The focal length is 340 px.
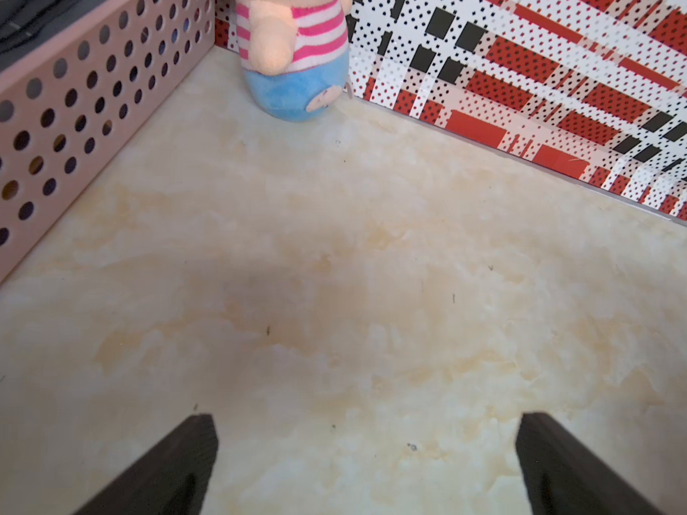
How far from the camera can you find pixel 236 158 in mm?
241

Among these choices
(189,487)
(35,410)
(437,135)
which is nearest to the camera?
(189,487)

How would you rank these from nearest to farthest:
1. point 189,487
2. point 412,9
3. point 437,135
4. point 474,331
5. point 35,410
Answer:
point 189,487, point 35,410, point 474,331, point 412,9, point 437,135

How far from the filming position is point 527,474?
0.299ft

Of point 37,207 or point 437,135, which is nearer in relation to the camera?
point 37,207

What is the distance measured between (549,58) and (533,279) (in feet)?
0.657

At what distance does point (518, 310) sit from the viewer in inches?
9.93

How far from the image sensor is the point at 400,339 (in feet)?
0.704

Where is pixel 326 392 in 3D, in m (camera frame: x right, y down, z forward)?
(-0.008, 0.069, 0.189)

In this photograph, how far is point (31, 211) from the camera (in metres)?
0.169

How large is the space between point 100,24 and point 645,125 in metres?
0.485

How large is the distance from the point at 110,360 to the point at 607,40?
0.431 metres

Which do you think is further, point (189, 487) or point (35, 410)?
point (35, 410)

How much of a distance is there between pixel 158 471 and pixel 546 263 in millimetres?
304

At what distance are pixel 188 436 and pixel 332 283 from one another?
0.133 meters

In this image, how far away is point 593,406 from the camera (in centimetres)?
23.2

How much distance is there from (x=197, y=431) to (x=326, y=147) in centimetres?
22.0

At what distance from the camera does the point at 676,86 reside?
11.95 inches

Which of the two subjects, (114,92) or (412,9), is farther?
(412,9)

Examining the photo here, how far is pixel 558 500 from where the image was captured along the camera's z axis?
0.079 metres

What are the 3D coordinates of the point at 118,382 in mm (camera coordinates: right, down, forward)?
(-104, 54, 166)

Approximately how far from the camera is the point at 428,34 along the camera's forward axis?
30.0cm

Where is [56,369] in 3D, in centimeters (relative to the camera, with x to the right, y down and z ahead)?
(-12.9, 4.7, 16.2)
